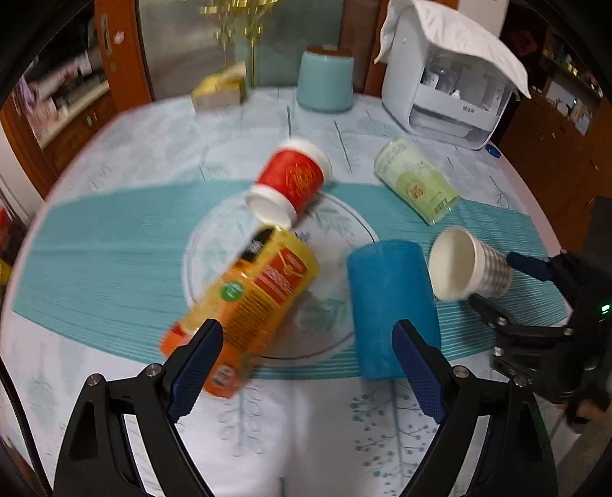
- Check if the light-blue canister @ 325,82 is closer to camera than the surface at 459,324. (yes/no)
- no
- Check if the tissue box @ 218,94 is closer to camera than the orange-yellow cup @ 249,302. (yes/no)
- no
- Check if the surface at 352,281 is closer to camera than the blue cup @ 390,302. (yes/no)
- no
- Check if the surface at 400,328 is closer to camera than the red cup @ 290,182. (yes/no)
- yes
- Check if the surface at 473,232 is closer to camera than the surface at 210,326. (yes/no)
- no
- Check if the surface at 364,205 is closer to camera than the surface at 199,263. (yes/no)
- no
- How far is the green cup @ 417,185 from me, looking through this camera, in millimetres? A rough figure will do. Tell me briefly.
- Depth: 241 mm.
